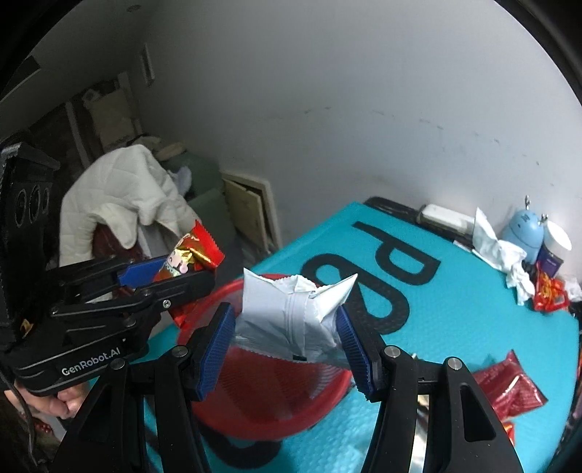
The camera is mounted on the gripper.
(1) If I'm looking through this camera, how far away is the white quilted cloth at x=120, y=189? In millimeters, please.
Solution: ~478 millimetres
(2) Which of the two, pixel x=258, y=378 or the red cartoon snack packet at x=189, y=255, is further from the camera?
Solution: pixel x=258, y=378
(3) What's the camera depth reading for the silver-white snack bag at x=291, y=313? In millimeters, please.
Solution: ~100 millimetres
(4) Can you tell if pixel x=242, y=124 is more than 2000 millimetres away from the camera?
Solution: no
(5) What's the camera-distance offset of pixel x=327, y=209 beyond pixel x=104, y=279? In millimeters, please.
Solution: ~543 millimetres
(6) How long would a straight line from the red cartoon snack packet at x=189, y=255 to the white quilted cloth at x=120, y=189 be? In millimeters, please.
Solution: ~548 millimetres
